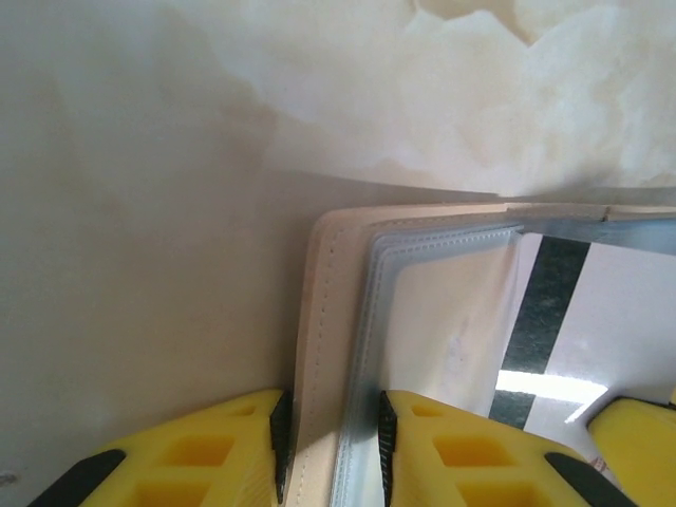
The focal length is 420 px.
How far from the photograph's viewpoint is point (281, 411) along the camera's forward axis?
8.4cm

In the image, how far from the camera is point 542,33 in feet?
0.310

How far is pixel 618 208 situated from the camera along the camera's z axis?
135mm

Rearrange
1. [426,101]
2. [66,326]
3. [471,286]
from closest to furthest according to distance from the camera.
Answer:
[66,326], [426,101], [471,286]

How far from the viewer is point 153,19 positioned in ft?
0.187

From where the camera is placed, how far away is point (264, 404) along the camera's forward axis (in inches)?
3.17

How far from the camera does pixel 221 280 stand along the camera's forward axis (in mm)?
75

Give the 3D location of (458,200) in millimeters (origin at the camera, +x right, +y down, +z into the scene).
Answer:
(30, -14, 99)

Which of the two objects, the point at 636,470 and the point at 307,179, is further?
the point at 636,470

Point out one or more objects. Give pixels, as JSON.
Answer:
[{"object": "clear sleeves", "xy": [445, 317]}]

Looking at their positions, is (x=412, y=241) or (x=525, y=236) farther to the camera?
(x=525, y=236)

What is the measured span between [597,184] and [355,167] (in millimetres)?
90

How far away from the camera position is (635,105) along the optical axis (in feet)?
0.404

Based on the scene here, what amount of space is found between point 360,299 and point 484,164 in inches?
1.77

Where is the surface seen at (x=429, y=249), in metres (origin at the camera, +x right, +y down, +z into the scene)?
(0.022, -0.002, 0.094)

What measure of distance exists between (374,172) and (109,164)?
0.048m

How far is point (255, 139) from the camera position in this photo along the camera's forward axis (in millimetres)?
70
